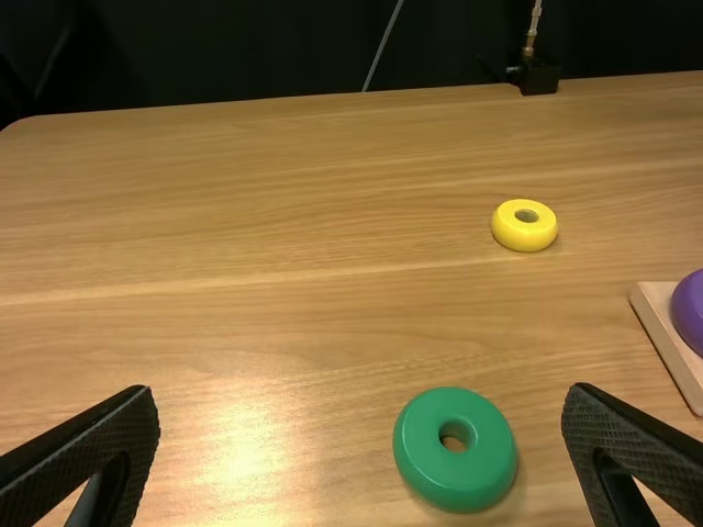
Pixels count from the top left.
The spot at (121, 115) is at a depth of 21.8 in.
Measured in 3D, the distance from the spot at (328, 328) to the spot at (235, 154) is 10.5 in.
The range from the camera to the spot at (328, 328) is 10.8 in.
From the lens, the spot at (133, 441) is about 2.8 in away.
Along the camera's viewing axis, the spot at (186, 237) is 13.9 in out.
